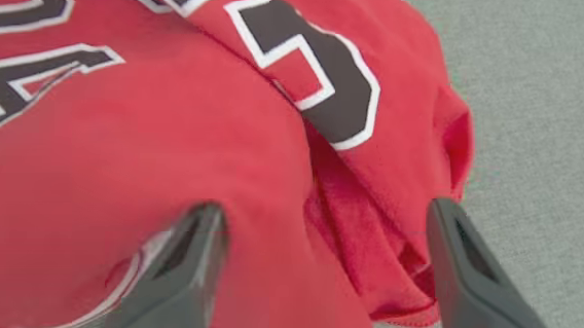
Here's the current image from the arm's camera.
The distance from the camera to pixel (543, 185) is 255 mm.
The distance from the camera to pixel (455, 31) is 289 mm.
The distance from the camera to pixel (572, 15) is 310 mm.
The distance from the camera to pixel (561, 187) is 256 mm.
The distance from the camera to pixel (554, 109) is 275 mm.
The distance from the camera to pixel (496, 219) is 243 mm.
